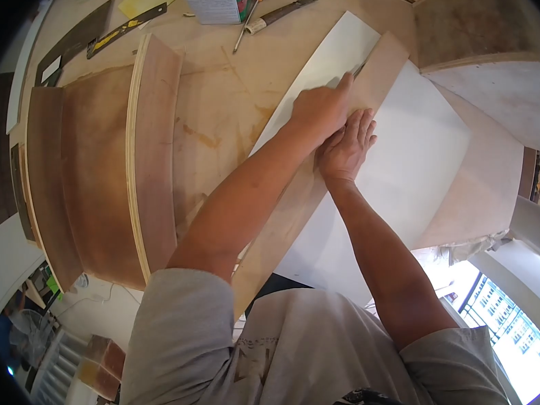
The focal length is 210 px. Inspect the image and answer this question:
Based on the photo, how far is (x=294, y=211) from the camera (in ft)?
1.421

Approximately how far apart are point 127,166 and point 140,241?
0.405ft

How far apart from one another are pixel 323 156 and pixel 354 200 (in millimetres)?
108

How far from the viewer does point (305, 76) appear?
0.358 m

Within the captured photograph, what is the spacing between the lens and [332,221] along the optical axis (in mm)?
479

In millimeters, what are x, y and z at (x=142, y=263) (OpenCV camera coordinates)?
(-223, 103, 306)

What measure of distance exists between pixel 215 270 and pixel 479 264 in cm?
269.0

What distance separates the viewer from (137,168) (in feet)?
0.876

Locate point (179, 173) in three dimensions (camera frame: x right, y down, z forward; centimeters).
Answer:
(-19.6, -6.2, 42.0)

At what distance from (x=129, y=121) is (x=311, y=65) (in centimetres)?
34.0

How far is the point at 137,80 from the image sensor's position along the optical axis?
21.9cm

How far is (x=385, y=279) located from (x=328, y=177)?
0.680 ft

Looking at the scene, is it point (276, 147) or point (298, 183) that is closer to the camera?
point (276, 147)

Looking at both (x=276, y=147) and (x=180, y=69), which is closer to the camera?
(x=276, y=147)

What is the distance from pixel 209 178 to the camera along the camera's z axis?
1.406 ft

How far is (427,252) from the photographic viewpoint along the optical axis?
1500mm

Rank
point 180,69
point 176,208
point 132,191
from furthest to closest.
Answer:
point 176,208 → point 180,69 → point 132,191

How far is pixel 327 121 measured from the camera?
303 mm

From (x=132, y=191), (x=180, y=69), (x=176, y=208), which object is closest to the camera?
(x=132, y=191)

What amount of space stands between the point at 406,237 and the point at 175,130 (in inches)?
24.94

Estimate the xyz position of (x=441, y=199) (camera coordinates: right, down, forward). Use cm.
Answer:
(47.6, -1.3, 44.1)

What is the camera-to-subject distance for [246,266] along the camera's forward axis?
475 mm
